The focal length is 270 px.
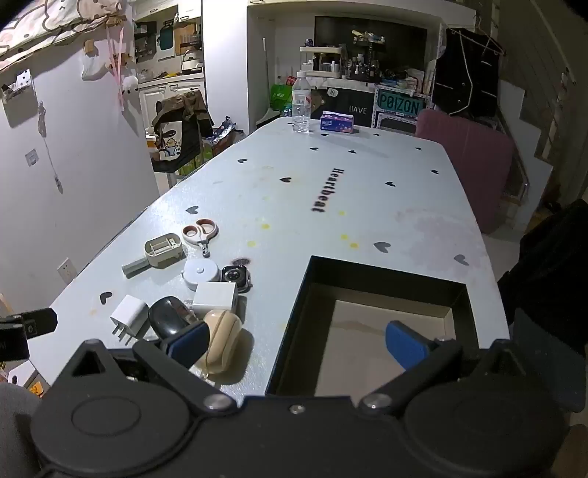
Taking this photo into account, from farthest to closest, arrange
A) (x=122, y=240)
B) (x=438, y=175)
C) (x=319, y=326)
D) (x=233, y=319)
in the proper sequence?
(x=438, y=175), (x=122, y=240), (x=319, y=326), (x=233, y=319)

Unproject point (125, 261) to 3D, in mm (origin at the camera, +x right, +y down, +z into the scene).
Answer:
(-303, 12, 401)

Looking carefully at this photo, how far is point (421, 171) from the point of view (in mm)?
707

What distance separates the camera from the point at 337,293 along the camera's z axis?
35.4cm

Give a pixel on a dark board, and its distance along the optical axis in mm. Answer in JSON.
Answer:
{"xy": [358, 109], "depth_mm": 1830}

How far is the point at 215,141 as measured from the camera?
2018mm

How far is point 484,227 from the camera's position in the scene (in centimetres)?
168.9

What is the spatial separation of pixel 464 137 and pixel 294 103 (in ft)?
4.133

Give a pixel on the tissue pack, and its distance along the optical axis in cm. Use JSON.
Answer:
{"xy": [336, 123], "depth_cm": 90.9}

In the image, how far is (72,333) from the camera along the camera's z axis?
0.924ft

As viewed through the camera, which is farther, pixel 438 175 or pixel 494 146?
pixel 494 146

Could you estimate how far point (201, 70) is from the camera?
1.954 m

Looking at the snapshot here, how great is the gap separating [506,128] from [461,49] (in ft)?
2.124

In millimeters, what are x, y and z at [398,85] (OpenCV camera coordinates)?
(722, -1255, 1649)

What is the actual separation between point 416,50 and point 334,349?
7.774 feet

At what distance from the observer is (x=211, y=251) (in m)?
0.426

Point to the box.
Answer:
(294,324)

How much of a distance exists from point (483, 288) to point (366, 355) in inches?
9.72

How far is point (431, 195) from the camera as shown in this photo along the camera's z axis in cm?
60.1

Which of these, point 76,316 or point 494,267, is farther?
point 494,267
